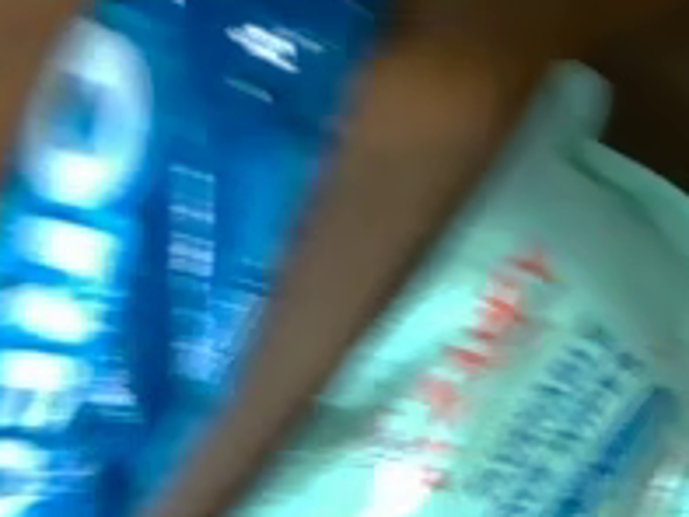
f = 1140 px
### please estimate depth for pixel (564, 455)
6.2 inches.

### Compute the depth of pixel (547, 312) in camera coordinates.
6.3 inches.

### Let me know the depth of pixel (582, 89).
6.8 inches.

